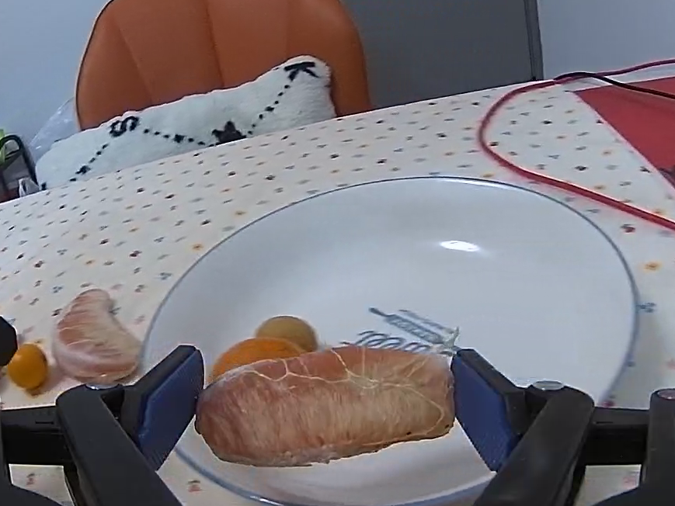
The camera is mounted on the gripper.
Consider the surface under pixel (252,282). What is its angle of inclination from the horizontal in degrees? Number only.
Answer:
46
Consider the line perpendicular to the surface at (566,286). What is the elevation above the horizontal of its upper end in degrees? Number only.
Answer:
51
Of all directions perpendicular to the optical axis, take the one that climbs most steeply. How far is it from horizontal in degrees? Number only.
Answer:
59
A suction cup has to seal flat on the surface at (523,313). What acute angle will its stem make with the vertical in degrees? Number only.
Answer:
18
